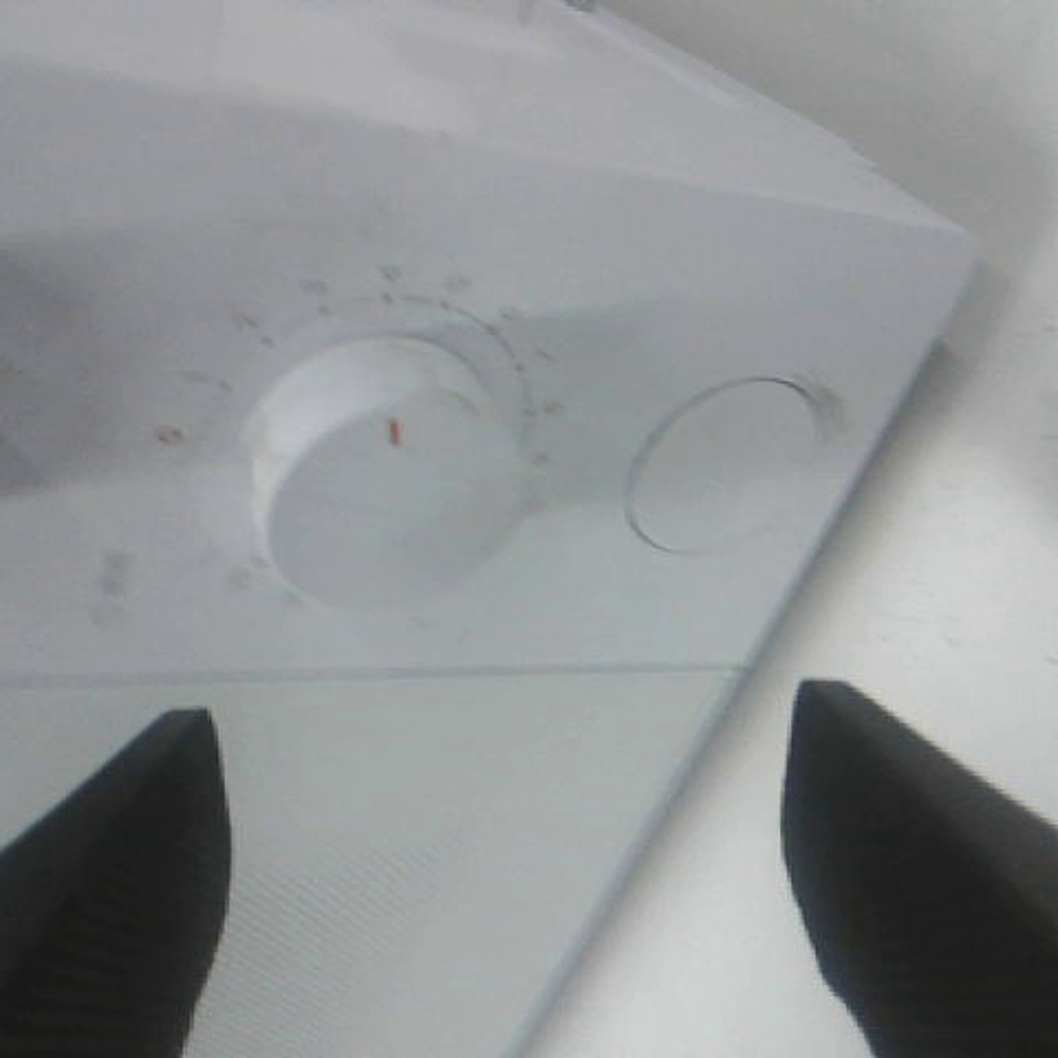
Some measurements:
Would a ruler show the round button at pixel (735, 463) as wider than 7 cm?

no

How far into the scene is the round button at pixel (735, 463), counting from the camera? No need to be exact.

0.19 m

